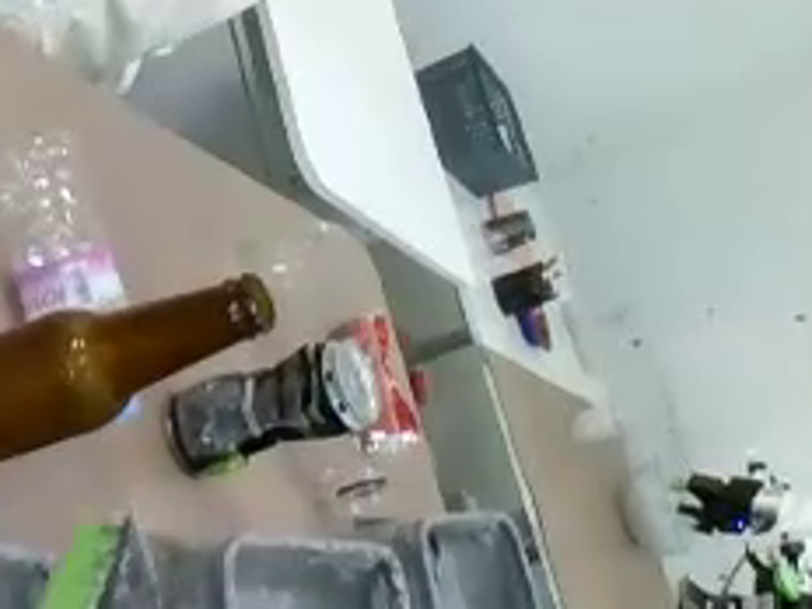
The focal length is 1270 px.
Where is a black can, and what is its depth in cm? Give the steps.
Pixel: (320, 390)
Endpoints: (168, 436), (377, 376)
Apparent span = √((377 − 168)² + (436 − 376)²) = 217 px
Physical span ≈ 13.9 cm
Distance = focal length × physical span / apparent span = 1270 × 13.9 / 217 = 81.4 cm
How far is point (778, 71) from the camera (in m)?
3.72
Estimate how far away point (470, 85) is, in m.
2.22
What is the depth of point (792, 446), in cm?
349.2
